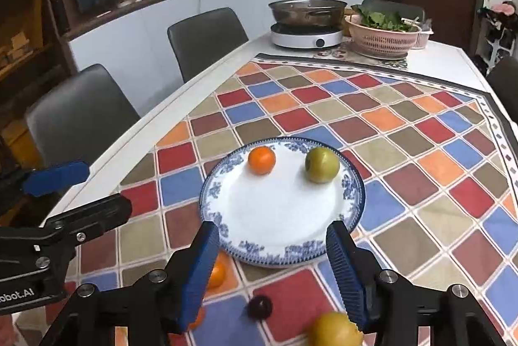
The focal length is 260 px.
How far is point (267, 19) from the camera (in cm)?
190.6
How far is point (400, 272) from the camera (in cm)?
24.2
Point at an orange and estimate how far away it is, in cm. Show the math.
Position in the image: (260, 159)
Endpoints: (247, 160), (275, 160)
Apparent span = 275 - 247 = 28 px
Real span ≈ 3.9 cm
Depth = focal length · real span / apparent span = 260 · 3.9 / 28 = 36.2 cm
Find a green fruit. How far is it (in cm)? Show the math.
Position in the image: (322, 165)
Endpoints: (322, 147), (322, 183)
Apparent span = 183 - 147 = 36 px
Real span ≈ 4.7 cm
Depth = focal length · real span / apparent span = 260 · 4.7 / 36 = 33.9 cm
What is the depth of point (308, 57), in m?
0.73
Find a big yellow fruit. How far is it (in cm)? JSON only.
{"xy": [334, 336], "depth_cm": 16.9}
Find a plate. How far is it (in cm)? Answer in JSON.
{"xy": [272, 219], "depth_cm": 31.4}
